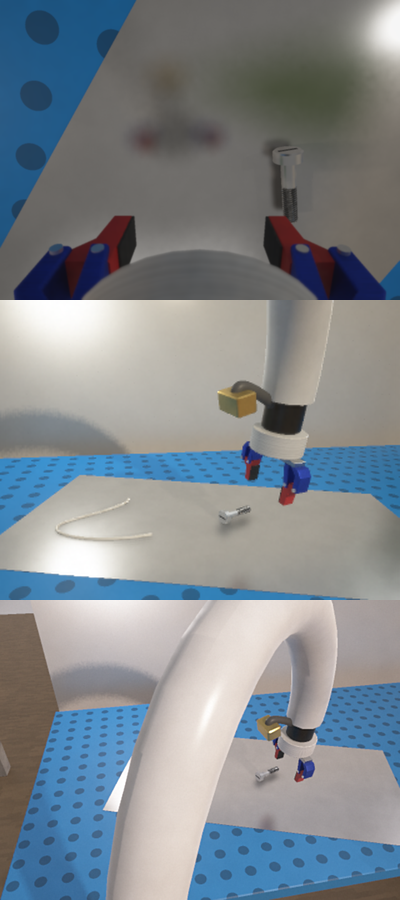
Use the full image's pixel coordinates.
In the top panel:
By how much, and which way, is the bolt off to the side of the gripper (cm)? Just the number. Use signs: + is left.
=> -7
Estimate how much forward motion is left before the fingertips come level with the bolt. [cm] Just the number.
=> 8
